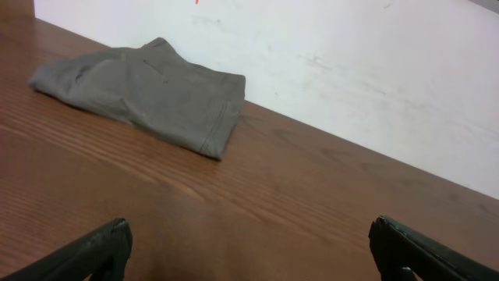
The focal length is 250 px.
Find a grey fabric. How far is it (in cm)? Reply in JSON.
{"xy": [137, 86], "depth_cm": 41.5}
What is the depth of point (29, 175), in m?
0.259
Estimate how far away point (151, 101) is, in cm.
40.4
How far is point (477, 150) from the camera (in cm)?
60.4
